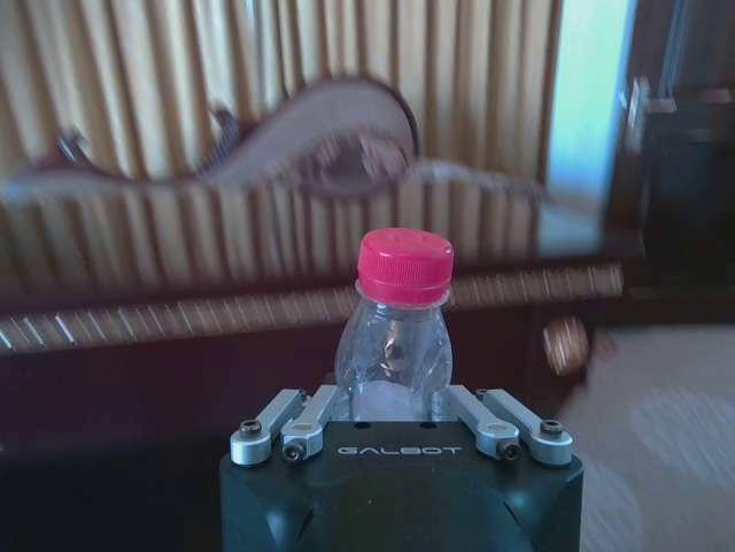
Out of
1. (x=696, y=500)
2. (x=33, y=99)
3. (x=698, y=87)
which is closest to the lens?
(x=696, y=500)

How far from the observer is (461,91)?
2.258m

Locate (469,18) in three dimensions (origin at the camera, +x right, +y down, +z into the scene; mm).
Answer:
(507, -1236, 2125)

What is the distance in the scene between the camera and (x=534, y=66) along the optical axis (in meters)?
2.188

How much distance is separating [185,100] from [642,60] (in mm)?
1880

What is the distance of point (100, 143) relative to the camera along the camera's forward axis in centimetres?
216.6

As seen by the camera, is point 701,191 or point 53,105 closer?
point 701,191

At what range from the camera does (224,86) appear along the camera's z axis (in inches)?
83.12

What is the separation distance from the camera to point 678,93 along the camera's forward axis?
1415 millimetres

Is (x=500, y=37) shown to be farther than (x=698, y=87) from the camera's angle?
Yes

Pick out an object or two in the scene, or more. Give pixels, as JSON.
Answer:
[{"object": "bottle", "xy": [396, 338]}]

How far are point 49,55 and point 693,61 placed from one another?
253.4 cm

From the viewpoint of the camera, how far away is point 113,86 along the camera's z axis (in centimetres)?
208.2

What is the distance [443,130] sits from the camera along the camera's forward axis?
7.640ft

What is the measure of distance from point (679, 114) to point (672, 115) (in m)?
0.019

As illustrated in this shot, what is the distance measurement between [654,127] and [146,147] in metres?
2.153

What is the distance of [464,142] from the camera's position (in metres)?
2.360

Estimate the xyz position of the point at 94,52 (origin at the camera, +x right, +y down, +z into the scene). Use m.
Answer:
(-1.220, -1.030, 2.029)
